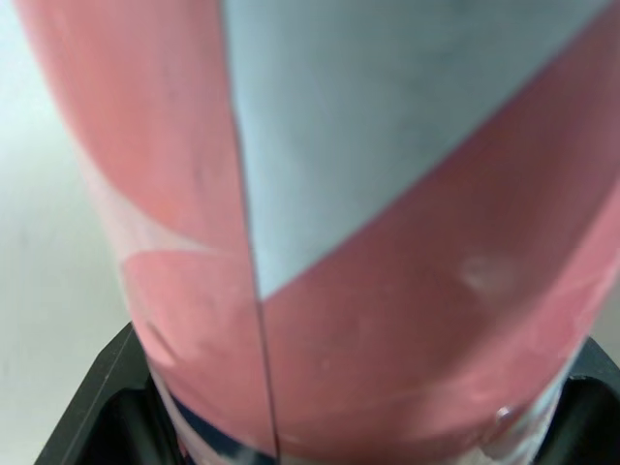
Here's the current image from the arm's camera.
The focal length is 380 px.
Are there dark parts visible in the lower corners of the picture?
Yes, there are dark parts in both lower corners.
Say the depth of the tube at column 387, row 242. (in meters) Just the number.
0.054
i need the depth for the spot at pixel column 226, row 108
(in meters) Just the number.
0.054
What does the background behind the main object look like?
A plain, pale, blurry surface
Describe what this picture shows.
A close-up, blurry view of a rounded object with a red and pale grey wrapper and a visible seam, with black gripper parts at the lower edges and a plain pale background.
What's the z-distance of the spot at pixel column 571, row 72 from the camera? (in meters) Just the number.
0.058
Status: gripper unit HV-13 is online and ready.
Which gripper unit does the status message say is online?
The status message says unit HV-13 is online.
